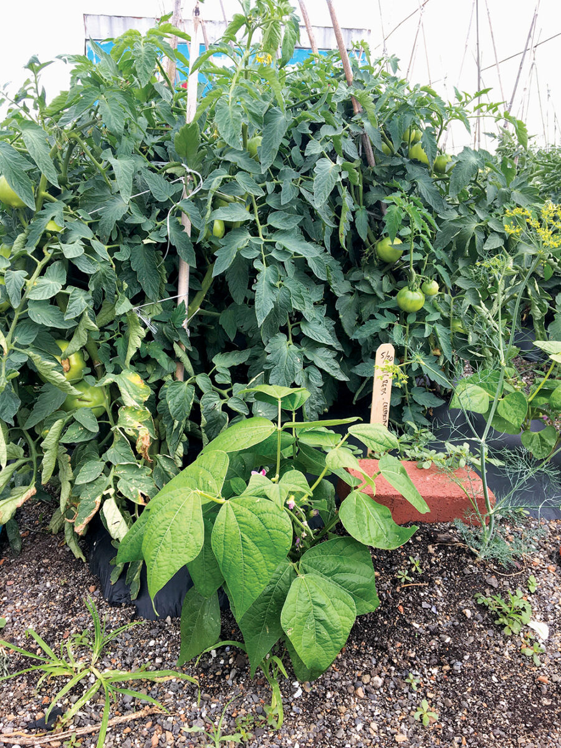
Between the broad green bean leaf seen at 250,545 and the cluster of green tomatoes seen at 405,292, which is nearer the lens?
the broad green bean leaf
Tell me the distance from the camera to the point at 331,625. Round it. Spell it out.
seventy-six centimetres
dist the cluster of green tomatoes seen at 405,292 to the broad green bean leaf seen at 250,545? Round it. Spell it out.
sixty-three centimetres
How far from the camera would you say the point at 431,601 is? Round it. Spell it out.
ninety-eight centimetres
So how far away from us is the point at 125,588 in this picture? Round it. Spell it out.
one hundred three centimetres
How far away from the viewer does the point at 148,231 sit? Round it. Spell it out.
one hundred two centimetres
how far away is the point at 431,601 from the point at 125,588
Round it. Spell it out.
forty-nine centimetres
